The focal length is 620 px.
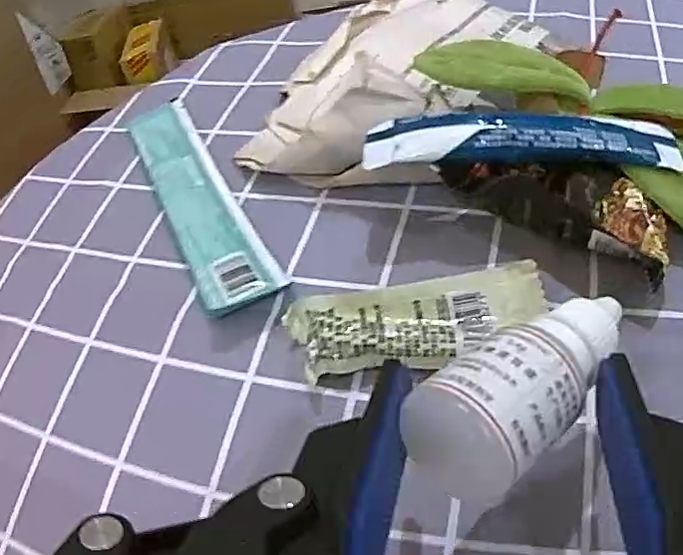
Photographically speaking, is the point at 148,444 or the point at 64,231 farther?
the point at 64,231

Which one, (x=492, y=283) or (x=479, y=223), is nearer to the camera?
(x=492, y=283)

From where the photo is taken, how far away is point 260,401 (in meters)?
0.182

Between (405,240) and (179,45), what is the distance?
1.239 meters

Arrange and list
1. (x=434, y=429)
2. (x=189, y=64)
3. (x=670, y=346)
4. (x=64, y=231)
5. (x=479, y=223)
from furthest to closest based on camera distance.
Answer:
(x=189, y=64) > (x=64, y=231) > (x=479, y=223) > (x=670, y=346) > (x=434, y=429)

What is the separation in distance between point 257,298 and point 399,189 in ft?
0.222

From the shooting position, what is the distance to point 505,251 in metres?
0.199

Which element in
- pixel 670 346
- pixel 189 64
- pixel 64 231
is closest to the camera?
pixel 670 346

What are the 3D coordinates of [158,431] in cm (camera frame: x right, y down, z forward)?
(-5.9, 4.8, 18.2)

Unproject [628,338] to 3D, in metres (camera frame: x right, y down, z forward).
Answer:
(0.084, 0.019, 0.167)

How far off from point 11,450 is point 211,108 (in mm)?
183

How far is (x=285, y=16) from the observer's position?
1181mm

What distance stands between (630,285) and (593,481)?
0.223 feet

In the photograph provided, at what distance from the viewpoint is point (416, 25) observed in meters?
0.271

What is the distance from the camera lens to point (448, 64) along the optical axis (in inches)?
8.26

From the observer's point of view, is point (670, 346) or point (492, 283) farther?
point (492, 283)

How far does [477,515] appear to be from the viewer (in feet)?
0.480

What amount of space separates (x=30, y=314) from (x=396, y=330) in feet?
0.495

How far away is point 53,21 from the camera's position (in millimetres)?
1318

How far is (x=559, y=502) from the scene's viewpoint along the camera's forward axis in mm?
143

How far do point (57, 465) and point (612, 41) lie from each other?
30.5 centimetres

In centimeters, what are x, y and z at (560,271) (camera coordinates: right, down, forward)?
(7.0, -0.1, 18.9)

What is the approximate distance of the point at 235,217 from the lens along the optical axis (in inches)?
9.13
